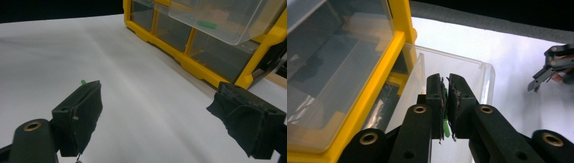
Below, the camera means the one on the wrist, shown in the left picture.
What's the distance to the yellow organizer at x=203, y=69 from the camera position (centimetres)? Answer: 29.4 cm.
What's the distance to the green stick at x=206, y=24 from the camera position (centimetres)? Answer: 18.9 cm.
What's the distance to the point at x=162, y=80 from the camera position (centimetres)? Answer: 29.5 cm.
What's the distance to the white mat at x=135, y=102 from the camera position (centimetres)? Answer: 24.5 cm.
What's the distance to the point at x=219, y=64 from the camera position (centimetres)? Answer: 27.4 cm.
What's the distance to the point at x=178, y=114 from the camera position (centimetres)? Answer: 23.4 cm.
